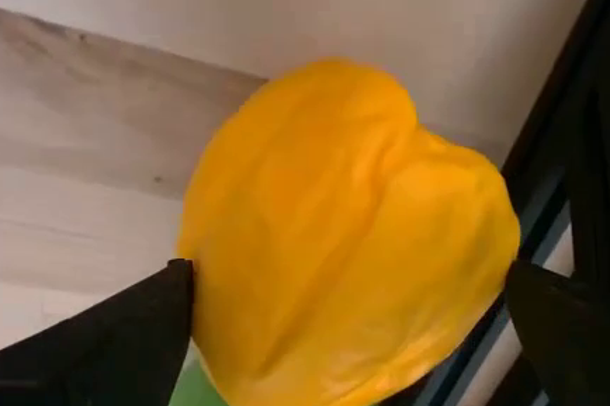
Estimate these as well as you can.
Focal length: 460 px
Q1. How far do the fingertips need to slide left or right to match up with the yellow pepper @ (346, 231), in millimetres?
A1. I'd say 5 mm to the left.

